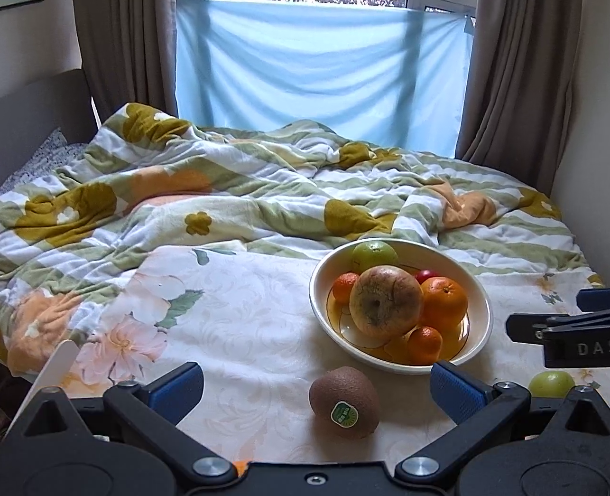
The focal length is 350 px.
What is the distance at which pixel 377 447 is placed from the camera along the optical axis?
25.0 centimetres

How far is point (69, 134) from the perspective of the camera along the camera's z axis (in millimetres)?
1246

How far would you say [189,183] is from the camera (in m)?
0.924

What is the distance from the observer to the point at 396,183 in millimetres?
1041

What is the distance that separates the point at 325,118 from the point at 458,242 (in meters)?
0.929

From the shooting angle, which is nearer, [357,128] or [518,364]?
[518,364]

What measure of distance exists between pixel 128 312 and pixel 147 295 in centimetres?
3.3

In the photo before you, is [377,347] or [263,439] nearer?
[263,439]

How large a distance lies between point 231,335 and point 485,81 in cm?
137.3

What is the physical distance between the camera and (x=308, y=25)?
1.292 meters

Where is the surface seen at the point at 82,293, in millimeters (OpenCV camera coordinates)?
(-480, 85, 651)

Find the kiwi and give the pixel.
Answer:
[344,402]

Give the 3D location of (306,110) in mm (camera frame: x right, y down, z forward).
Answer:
(2, -620, 1509)

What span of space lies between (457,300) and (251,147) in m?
0.825

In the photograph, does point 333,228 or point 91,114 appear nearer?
point 333,228

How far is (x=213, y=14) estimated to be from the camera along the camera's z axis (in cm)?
129.3

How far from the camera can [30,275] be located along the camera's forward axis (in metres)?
0.666

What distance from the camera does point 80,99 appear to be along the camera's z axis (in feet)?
4.221
